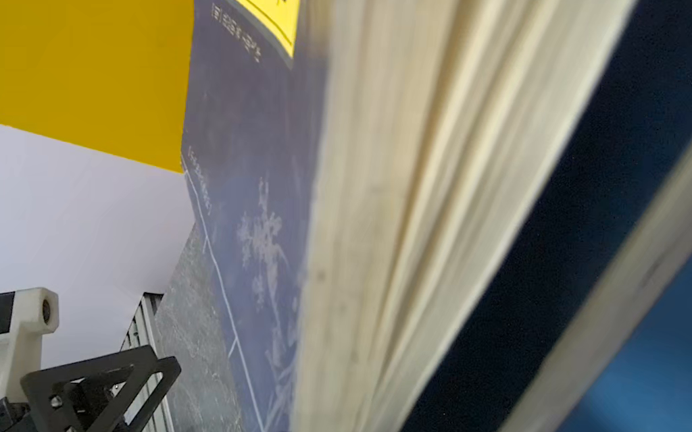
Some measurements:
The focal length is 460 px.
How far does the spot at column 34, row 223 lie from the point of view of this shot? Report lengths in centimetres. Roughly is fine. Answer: 56 centimetres.
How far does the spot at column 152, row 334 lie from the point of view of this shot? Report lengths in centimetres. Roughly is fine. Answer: 66 centimetres.
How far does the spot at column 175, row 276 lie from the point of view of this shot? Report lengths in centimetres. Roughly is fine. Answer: 64 centimetres.
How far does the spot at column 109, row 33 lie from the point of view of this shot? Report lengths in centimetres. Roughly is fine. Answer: 18 centimetres.
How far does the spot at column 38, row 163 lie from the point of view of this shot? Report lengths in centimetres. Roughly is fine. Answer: 52 centimetres.
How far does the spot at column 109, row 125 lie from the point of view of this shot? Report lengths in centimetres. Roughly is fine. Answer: 19 centimetres.
